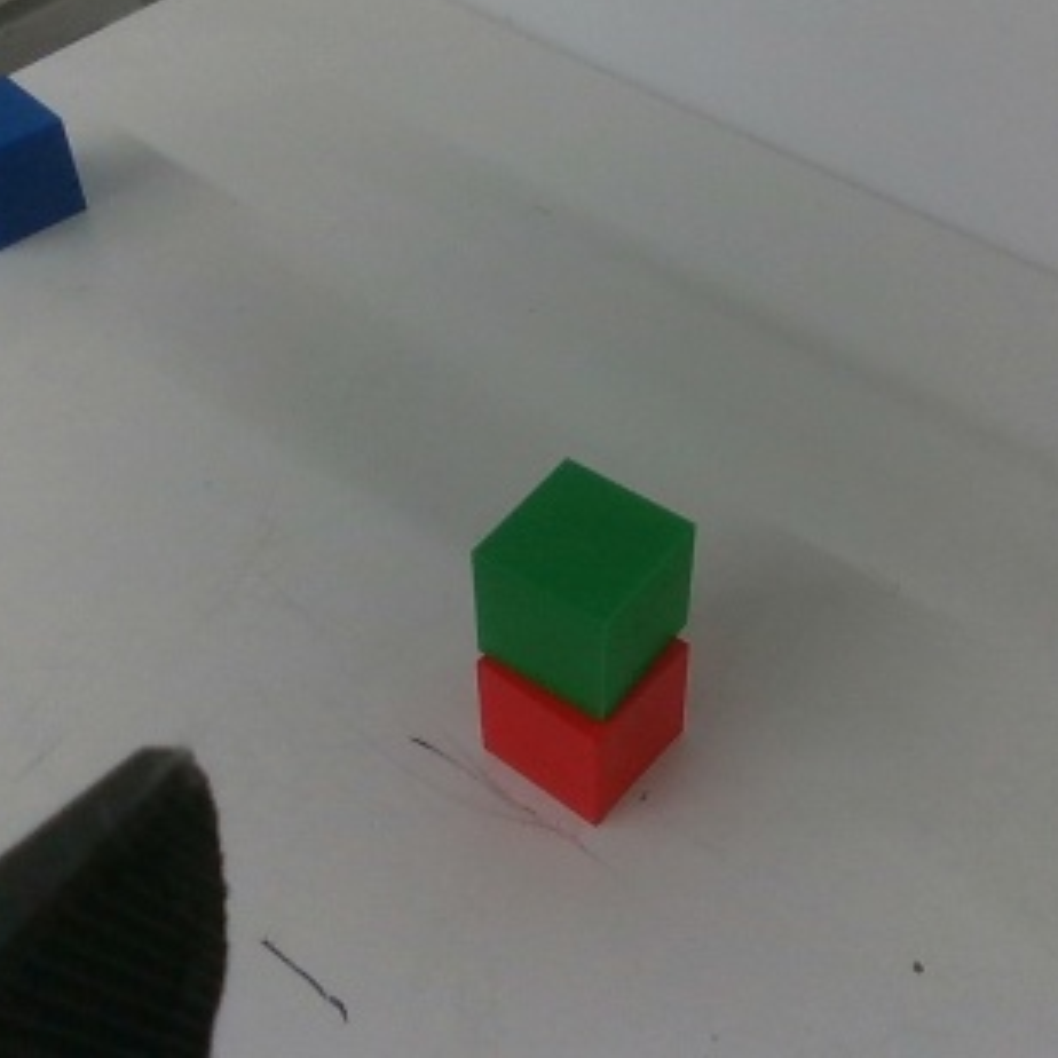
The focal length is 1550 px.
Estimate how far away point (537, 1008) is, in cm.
47.0
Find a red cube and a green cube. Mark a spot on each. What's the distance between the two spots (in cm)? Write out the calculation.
Red cube: pixel (578, 753), depth ≈ 49.2 cm
Green cube: pixel (585, 565), depth ≈ 45.3 cm
Gap across the image ≈ 6.3 cm
Depth gap = 49.2 - 45.3 = 3.9 cm
Total distance = sqrt(gap across the image^2 + depth gap^2) = sqrt(6.3^2 + 3.9^2) = 7.4 cm
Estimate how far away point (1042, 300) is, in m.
0.711
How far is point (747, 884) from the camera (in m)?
0.501
